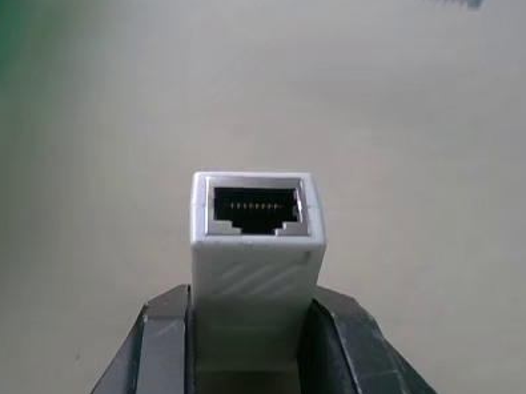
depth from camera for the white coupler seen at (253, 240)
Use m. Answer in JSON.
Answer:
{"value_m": 0.079}
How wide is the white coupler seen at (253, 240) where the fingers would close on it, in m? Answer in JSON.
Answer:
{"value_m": 0.019}
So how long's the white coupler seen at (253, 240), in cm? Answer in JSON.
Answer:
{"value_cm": 3.4}
